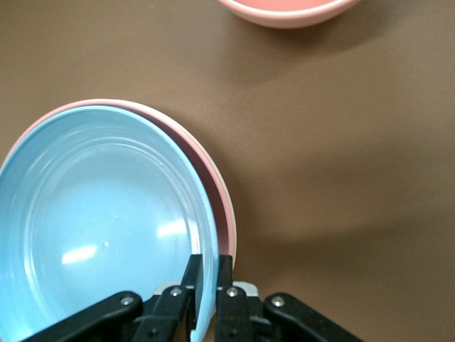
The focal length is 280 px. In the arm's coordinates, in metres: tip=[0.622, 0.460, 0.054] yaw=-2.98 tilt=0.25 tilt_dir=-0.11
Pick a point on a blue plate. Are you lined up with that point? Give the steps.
Blue plate: at (99, 221)
Spot straight below the gripper: (211, 272)
Error right in the picture ≈ -0.069 m
Error up in the picture ≈ 0.029 m
Picture right, in the arm's axes = (cos(yaw), sin(yaw)) = (cos(-2.98), sin(-2.98)) = (-0.987, -0.161)
Picture up, in the arm's axes = (-sin(yaw), cos(yaw)) = (0.161, -0.987)
Move = error right * picture right + error up * picture up = -0.069 * (-0.987, -0.161) + 0.029 * (0.161, -0.987) = (0.073, -0.018) m
Goal = tip + move = (0.622, 0.460) + (0.073, -0.018) = (0.695, 0.442) m
Length of the move = sqrt(0.073^2 + (-0.018)^2) = 0.075 m
Lined up (within 0.02 m)? 0.075 >= 0.02, so no
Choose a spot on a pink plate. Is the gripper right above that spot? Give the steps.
Pink plate: at (217, 193)
Spot straight below the gripper: (211, 272)
Error right in the picture ≈ 0.006 m
Error up in the picture ≈ 0.047 m
Picture right, in the arm's axes = (cos(yaw), sin(yaw)) = (cos(-2.98), sin(-2.98)) = (-0.987, -0.161)
Picture up, in the arm's axes = (-sin(yaw), cos(yaw)) = (0.161, -0.987)
Move = error right * picture right + error up * picture up = 0.006 * (-0.987, -0.161) + 0.047 * (0.161, -0.987) = (0.002, -0.047) m
Goal = tip + move = (0.622, 0.460) + (0.002, -0.047) = (0.624, 0.413) m
Length of the move = sqrt(0.002^2 + (-0.047)^2) = 0.047 m
Lined up (within 0.02 m)? 0.047 >= 0.02, so no
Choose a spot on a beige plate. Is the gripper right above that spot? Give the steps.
Beige plate: at (232, 234)
Spot straight below the gripper: (211, 272)
Error right in the picture ≈ 0.013 m
Error up in the picture ≈ 0.023 m
Picture right, in the arm's axes = (cos(yaw), sin(yaw)) = (cos(-2.98), sin(-2.98)) = (-0.987, -0.161)
Picture up, in the arm's axes = (-sin(yaw), cos(yaw)) = (0.161, -0.987)
Move = error right * picture right + error up * picture up = 0.013 * (-0.987, -0.161) + 0.023 * (0.161, -0.987) = (-0.009, -0.025) m
Goal = tip + move = (0.622, 0.460) + (-0.009, -0.025) = (0.613, 0.435) m
Length of the move = sqrt((-0.009)^2 + (-0.025)^2) = 0.027 m
Lined up (within 0.02 m)? 0.027 >= 0.02, so no
